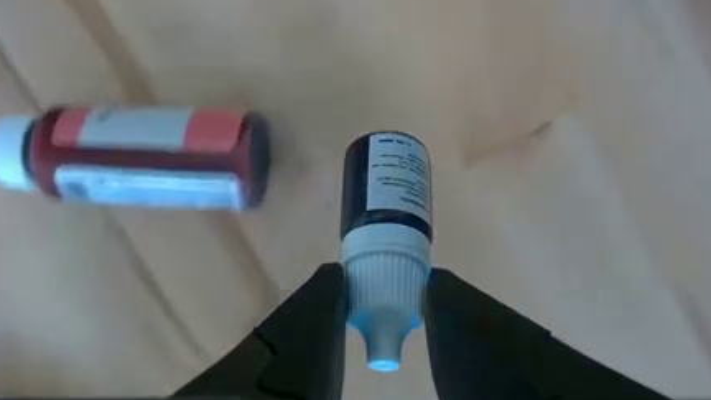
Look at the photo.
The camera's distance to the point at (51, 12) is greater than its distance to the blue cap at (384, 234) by 110 mm.
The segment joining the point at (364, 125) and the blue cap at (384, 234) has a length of 116 mm.
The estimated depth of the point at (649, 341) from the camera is 228 mm.
